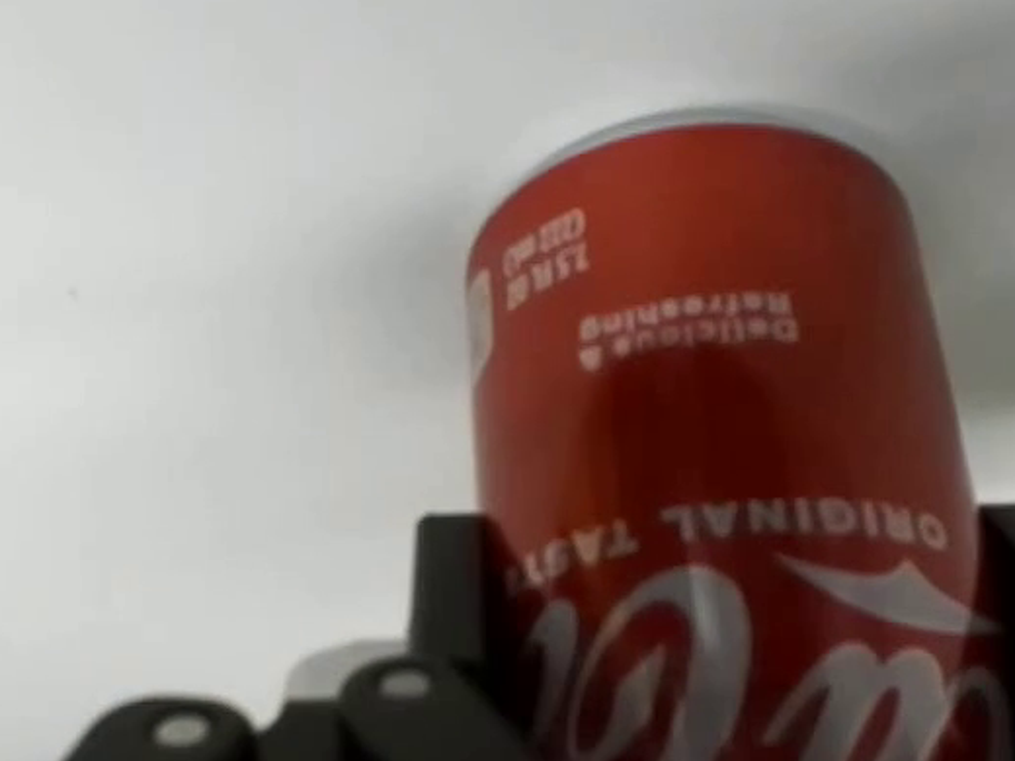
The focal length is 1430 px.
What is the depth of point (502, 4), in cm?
14.8
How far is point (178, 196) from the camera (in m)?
0.175
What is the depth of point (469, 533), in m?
0.155
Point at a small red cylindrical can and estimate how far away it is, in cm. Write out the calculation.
Pixel: (729, 502)
Edge pixels: (504, 579), (969, 479)
Span in the image = √((969 − 504)² + (579 − 479)²) = 476 px
True span ≈ 5.0 cm
Distance from the camera = focal length × true span / span in the image = 1430 × 5.0 / 476 = 15.0 cm
